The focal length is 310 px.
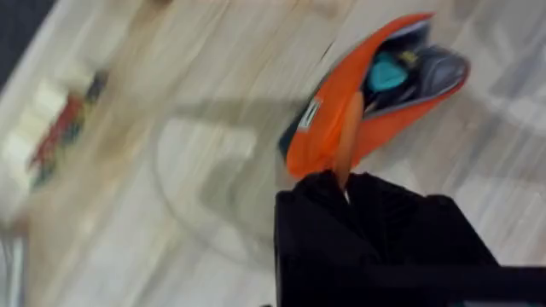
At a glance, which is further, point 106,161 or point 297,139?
point 106,161

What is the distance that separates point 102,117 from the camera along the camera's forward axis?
39.4 cm

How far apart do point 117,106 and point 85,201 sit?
128 millimetres

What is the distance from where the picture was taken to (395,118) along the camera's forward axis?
1.093 feet

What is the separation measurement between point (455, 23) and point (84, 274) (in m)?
0.58

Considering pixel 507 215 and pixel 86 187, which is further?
pixel 507 215

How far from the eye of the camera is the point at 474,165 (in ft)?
1.37

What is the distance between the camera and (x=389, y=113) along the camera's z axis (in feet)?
1.06

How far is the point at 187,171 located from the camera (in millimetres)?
401

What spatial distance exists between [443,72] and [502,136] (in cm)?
15.2

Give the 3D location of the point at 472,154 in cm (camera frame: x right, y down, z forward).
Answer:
(27.1, -0.3, 41.8)

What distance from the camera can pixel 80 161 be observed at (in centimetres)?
39.5

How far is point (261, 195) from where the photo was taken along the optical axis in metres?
0.41

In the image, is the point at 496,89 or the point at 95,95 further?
the point at 496,89

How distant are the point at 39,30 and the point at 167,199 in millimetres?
263

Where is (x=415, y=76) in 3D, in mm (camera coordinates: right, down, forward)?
(174, -96, 372)

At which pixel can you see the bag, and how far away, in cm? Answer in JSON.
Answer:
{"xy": [375, 95], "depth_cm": 37.3}

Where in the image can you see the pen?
(349,137)

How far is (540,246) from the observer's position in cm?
42.4
